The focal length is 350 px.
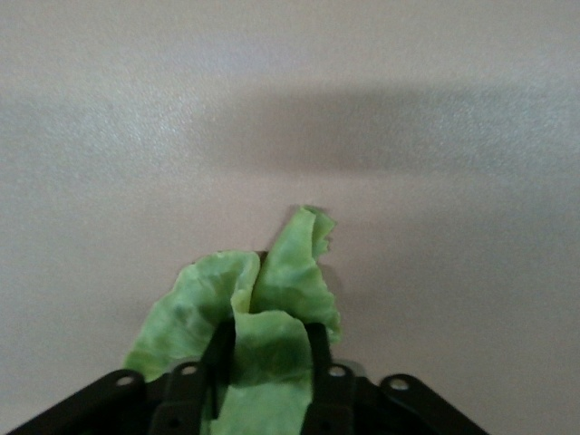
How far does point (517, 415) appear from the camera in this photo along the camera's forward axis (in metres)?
0.172

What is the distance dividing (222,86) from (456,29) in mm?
90

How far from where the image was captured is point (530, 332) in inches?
6.31

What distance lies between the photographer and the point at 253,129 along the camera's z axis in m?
0.138

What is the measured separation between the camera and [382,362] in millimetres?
163

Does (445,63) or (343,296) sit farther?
(343,296)

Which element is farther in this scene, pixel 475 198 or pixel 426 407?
pixel 475 198

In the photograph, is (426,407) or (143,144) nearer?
(426,407)

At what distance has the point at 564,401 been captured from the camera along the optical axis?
0.170m

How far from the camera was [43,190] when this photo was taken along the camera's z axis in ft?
0.470

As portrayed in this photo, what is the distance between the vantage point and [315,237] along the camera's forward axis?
147 millimetres

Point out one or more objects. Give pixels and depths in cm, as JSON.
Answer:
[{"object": "wrinkly green lettuce leaf", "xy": [249, 314], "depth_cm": 14.3}]

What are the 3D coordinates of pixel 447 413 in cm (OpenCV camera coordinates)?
(4.2, 5.3, 9.5)

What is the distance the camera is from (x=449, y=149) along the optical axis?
0.459ft

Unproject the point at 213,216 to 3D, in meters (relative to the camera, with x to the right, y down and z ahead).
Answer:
(-0.033, -0.002, 0.146)

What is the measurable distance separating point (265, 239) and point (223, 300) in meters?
0.030

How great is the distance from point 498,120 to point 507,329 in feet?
0.307

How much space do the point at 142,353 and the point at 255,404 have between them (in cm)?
5.2
